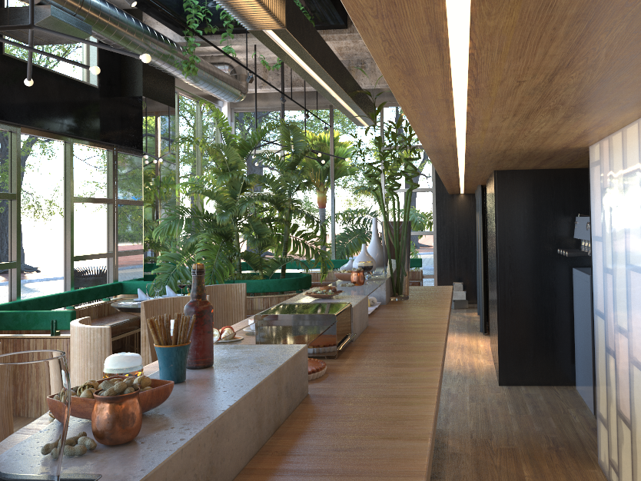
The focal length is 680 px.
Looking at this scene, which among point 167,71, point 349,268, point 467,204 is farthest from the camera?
point 467,204

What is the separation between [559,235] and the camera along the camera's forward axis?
618 centimetres

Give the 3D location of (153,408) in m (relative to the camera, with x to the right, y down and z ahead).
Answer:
(-0.33, 0.34, 1.44)

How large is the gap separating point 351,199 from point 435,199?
1600 mm

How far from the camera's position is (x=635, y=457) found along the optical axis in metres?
3.31

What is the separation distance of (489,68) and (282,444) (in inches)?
46.8

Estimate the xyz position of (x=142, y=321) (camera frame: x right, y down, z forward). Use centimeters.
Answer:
(-105, 48, 428)

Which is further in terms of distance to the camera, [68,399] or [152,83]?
[152,83]

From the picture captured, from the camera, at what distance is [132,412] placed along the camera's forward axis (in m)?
1.25

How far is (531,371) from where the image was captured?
20.6 feet

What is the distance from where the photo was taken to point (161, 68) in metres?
8.63

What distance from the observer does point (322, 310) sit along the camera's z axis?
278cm

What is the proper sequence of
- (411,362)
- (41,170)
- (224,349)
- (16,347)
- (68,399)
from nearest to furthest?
(68,399) → (224,349) → (411,362) → (16,347) → (41,170)

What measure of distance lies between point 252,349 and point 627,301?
7.04 feet

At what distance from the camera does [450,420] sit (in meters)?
5.35

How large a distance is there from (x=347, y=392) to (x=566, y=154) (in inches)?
130

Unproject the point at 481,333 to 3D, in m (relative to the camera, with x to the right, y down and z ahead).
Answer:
(2.19, 1.27, 9.19)

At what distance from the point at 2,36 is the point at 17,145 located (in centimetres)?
110

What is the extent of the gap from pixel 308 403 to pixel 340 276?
2.24 m

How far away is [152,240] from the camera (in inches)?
376

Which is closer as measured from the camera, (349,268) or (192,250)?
(349,268)

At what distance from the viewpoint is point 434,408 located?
1.92m
